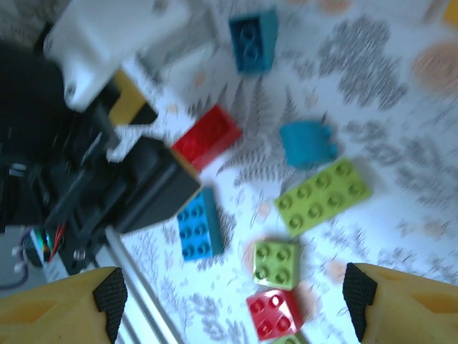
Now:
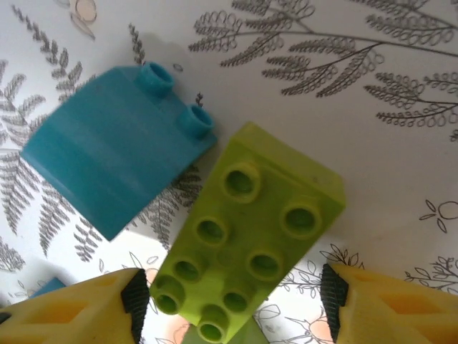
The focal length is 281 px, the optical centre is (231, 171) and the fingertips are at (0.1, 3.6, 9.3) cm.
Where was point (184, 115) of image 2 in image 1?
[330, 147]
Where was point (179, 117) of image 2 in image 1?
[328, 146]
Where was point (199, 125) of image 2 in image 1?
[332, 152]
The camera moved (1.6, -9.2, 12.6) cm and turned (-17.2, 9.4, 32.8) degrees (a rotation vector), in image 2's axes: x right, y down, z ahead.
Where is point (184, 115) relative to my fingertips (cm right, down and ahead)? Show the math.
In image 1: (330, 147)
Lens distortion: small
Corrected for the turn = (330, 147) rotated by (17.2, -9.4, -32.8) degrees = (235, 23)
Shift in y = 23 − 115 = -92 px
Pixels from centre = 23 − 171 = -148 px
Depth = (focal length × move down − pixels from centre × move ahead) ÷ shift = (281 × (-9.2) − (-148) × 12.6) ÷ (-92) = (-2585.2 − (-1864.8)) ÷ (-92) = -720.4 ÷ (-92) = 7.8 cm
Right of the camera = (x − centre x) × depth ÷ focal length = (184 − 231) × 7.8 ÷ 281 = -1.3 cm
Down from the camera = (y − centre y) × depth ÷ focal length = (115 − 171) × 7.8 ÷ 281 = -1.6 cm
From the fingertips = (right, down, depth) − fingertips = (-1.3, -1.6, 7.8) − (0.1, 3.6, 9.3) = (-1.4, -5.2, -1.5) cm
Between the fingers? no
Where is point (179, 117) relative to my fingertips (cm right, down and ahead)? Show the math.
In image 1: (328, 146)
Lens distortion: small
Corrected for the turn = (328, 146) rotated by (17.2, -9.4, -32.8) degrees = (233, 23)
Shift in y = 23 − 117 = -94 px
Pixels from centre = 23 − 171 = -148 px
Depth = (focal length × move down − pixels from centre × move ahead) ÷ shift = (281 × (-9.2) − (-148) × 12.6) ÷ (-94) = (-2585.2 − (-1864.8)) ÷ (-94) = -720.4 ÷ (-94) = 7.7 cm
Right of the camera = (x − centre x) × depth ÷ focal length = (179 − 231) × 7.7 ÷ 281 = -1.4 cm
Down from the camera = (y − centre y) × depth ÷ focal length = (117 − 171) × 7.7 ÷ 281 = -1.5 cm
From the fingertips = (right, down, depth) − fingertips = (-1.4, -1.5, 7.7) − (0.1, 3.6, 9.3) = (-1.5, -5.1, -1.6) cm
Between the fingers? no
